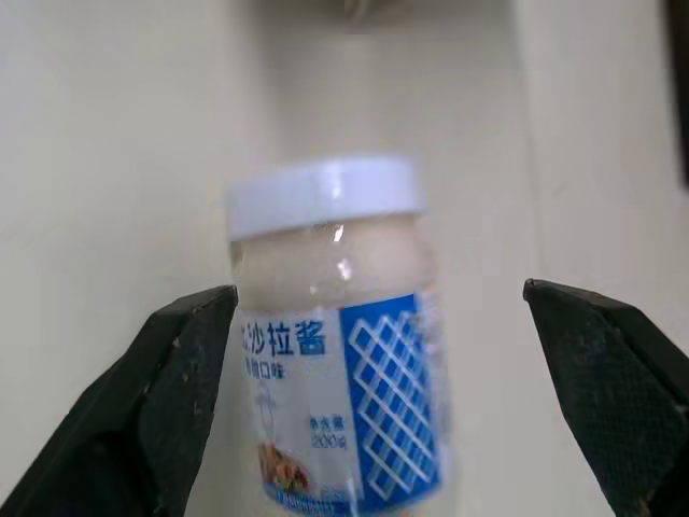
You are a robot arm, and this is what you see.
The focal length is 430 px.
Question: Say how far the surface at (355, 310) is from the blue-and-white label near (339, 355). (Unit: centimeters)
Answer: about 1.1 cm

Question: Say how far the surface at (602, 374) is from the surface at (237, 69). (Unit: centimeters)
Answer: about 13.2 cm

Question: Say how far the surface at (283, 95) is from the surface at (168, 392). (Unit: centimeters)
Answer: about 11.3 cm

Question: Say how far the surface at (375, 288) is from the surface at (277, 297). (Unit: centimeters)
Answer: about 2.3 cm

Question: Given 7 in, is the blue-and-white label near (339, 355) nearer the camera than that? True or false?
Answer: true

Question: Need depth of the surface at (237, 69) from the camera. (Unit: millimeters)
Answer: about 139 mm

